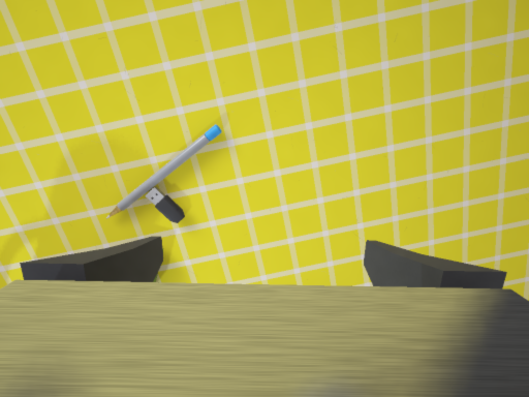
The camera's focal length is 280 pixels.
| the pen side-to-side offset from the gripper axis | left: 8.4 cm |
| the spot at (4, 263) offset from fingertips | left: 24.9 cm / down: 6.8 cm / forward: 11.3 cm |
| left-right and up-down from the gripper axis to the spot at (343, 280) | right: 8.2 cm / down: 9.8 cm |
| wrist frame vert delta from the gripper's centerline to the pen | up: 2.2 cm |
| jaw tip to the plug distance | 14.1 cm |
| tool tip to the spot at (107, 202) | 18.4 cm |
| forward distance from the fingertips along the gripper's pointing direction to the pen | 11.0 cm |
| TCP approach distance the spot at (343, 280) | 13.2 cm |
